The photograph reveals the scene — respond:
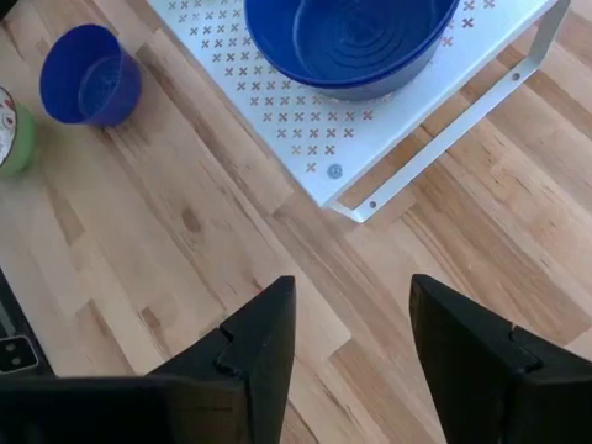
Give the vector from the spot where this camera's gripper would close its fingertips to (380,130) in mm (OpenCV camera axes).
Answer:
(35, -75, 134)

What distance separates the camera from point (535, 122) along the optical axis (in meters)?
0.34

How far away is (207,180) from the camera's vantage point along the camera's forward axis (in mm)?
446

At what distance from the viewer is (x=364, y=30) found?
0.24 metres

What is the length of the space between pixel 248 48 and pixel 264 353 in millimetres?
261

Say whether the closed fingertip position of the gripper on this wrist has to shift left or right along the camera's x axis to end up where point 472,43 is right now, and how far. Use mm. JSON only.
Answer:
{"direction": "right", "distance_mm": 88}

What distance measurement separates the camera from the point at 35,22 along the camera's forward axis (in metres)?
0.58

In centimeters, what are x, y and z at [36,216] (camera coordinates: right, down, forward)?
(-33.3, -0.7, 53.0)

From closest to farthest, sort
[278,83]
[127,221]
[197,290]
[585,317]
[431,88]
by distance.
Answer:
[431,88] < [278,83] < [585,317] < [197,290] < [127,221]

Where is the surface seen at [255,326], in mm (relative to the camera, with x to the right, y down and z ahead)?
(-7, 19, 75)

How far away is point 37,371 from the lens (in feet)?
1.55

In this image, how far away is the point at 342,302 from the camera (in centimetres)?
37.7

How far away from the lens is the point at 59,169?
525mm

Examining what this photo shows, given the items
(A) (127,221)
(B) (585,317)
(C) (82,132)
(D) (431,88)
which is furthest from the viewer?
(C) (82,132)

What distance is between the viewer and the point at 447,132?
35.9 cm

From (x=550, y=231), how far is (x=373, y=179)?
0.522 ft

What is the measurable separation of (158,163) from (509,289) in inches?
15.37

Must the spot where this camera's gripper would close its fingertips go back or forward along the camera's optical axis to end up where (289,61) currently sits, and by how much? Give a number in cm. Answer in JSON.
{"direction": "forward", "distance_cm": 13.0}

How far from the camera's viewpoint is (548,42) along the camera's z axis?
302mm

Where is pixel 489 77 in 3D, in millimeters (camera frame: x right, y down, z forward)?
(177, -133, 353)

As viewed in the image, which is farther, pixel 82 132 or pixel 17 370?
pixel 82 132

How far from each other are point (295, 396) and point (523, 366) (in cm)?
35.7

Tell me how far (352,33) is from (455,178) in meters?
0.17

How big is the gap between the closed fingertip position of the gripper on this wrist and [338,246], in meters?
0.28

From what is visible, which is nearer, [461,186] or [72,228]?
[461,186]

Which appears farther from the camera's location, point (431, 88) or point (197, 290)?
point (197, 290)

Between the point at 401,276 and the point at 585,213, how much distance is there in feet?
0.53
